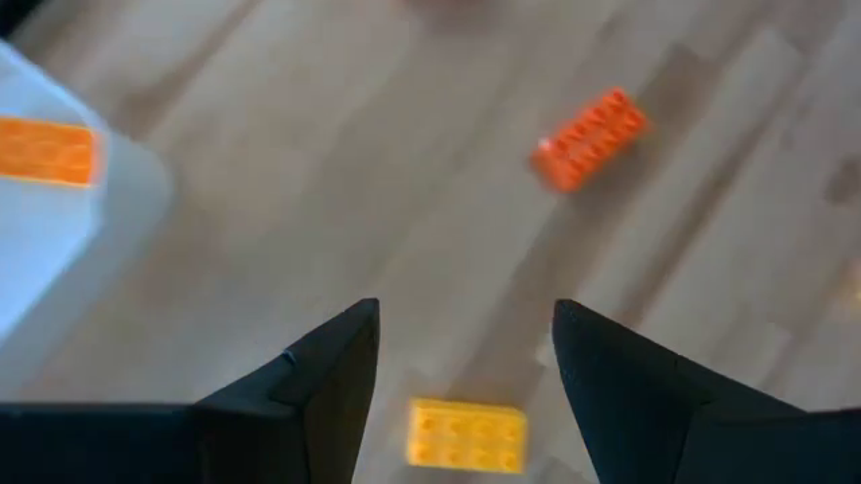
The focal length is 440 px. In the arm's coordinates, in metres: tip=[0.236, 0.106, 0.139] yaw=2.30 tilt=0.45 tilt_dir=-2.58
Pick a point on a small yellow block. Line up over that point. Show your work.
Small yellow block: pixel (467, 436)
Going straight down, the gripper lands at: (431, 302)
Offset right in the picture ~ 0.018 m
Offset up in the picture ~ -0.074 m
Picture right, in the arm's axes = (cos(yaw), sin(yaw)) = (cos(2.30), sin(2.30)) = (-0.666, 0.746)
Picture up, in the arm's axes = (-sin(yaw), cos(yaw)) = (-0.746, -0.666)
Move = offset right * picture right + offset up * picture up = 0.018 * (-0.666, 0.746) + (-0.074) * (-0.746, -0.666) = (0.043, 0.063) m
Target = tip + move = (0.236, 0.106) + (0.043, 0.063) = (0.279, 0.169) m
Length of the move = sqrt(0.043**2 + 0.063**2) = 0.076 m
Lined up before moving (within 0.02 m)? 0.076 >= 0.02, so no
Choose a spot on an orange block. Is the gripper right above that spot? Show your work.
Orange block: pixel (46, 148)
Going straight down, the gripper lands at: (431, 302)
Offset right in the picture ~ -0.204 m
Offset up in the picture ~ 0.082 m
Picture right, in the arm's axes = (cos(yaw), sin(yaw)) = (cos(2.30), sin(2.30)) = (-0.666, 0.746)
Picture up, in the arm's axes = (-sin(yaw), cos(yaw)) = (-0.746, -0.666)
Move = offset right * picture right + offset up * picture up = -0.204 * (-0.666, 0.746) + 0.082 * (-0.746, -0.666) = (0.075, -0.207) m
Target = tip + move = (0.236, 0.106) + (0.075, -0.207) = (0.311, -0.101) m
Length of the move = sqrt(0.075**2 + (-0.207)**2) = 0.220 m
Lined up (within 0.02 m)? 0.220 >= 0.02, so no
